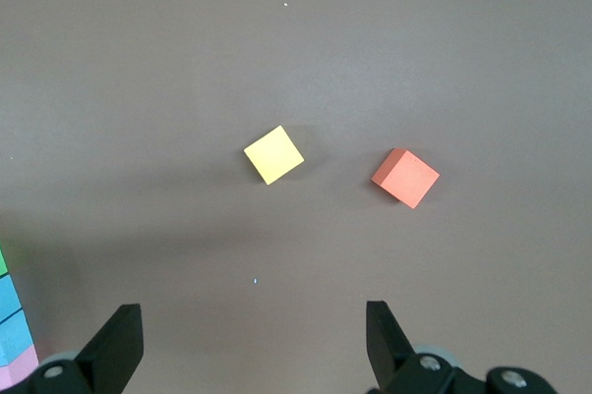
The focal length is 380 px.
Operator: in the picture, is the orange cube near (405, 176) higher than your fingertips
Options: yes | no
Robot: yes
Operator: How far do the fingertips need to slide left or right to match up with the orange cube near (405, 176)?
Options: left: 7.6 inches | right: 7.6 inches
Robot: right: 7.6 inches
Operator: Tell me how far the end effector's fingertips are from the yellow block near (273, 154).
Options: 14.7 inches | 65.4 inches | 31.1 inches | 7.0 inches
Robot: 14.7 inches
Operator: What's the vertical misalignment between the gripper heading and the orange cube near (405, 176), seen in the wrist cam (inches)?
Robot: up: 0.3 inches
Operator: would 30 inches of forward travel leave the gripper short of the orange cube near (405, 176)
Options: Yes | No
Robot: No
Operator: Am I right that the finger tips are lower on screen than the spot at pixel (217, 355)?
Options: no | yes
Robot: no
